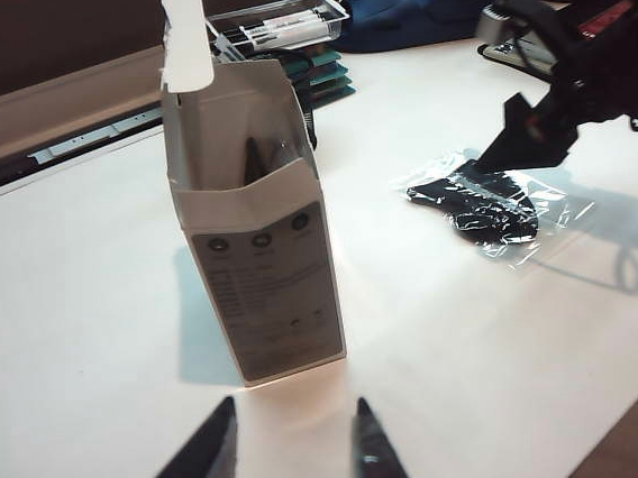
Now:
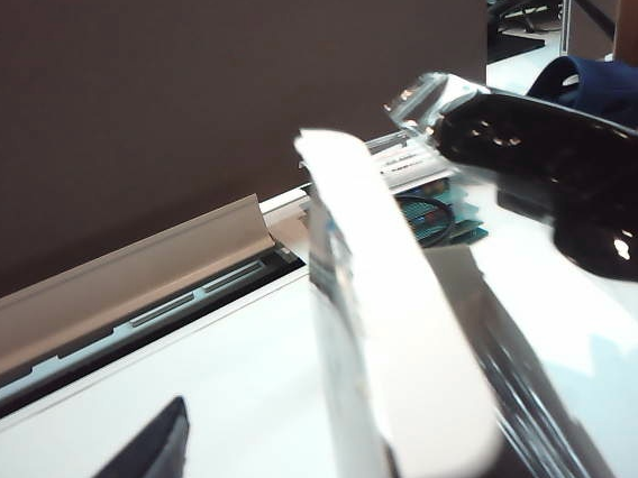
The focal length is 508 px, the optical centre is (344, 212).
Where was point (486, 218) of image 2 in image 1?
[355, 78]
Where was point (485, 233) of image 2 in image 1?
[353, 91]
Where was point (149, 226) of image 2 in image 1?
[66, 66]
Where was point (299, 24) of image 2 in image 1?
out of view
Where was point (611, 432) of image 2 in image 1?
[399, 214]
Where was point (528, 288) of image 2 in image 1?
[373, 130]
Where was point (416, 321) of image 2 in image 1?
[195, 50]
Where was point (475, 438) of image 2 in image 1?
[204, 82]
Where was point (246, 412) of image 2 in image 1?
[151, 203]
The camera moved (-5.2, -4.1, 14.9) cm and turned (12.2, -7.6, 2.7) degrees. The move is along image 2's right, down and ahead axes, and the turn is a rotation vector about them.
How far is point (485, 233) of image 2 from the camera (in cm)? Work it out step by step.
Match in image 1: (353, 91)
Lens distortion: small
With the camera's turn undone = (353, 91) rotated by (-12.2, 7.6, -2.7) degrees = (417, 199)
Parallax in x = 417 − 485 = -68 px
Pixels from centre = 417 − 344 = 73 px
Depth = (focal length × move right − pixels from centre × move ahead) ÷ parallax = (508 × (-5.2) − 73 × 14.9) ÷ (-68) = (-2641.6 − 1087.7) ÷ (-68) = -3729.3 ÷ (-68) = 54.8 cm
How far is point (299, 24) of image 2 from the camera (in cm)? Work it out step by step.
Match in image 1: out of view, so can't triangulate
Estimated depth ≈ 59.0 cm
